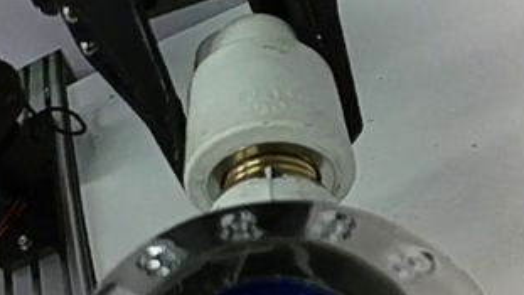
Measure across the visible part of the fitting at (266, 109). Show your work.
Physical size ~ 3.4 cm
Opposite edges: (188, 117), (341, 103)
Size in the image = sqrt((341 - 188)**2 + (117 - 103)**2) = 154 px
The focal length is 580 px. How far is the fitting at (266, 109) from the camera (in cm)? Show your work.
Distance from the camera = focal length * physical size / size in the image = 580 * 3.4 / 154 = 12.8 cm
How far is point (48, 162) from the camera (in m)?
0.538
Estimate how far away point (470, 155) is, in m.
0.453
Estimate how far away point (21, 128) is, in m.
0.505
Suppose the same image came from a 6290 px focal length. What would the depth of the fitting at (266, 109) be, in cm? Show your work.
Distance from the camera = focal length * physical size / size in the image = 6290 * 3.4 / 154 = 138.9 cm
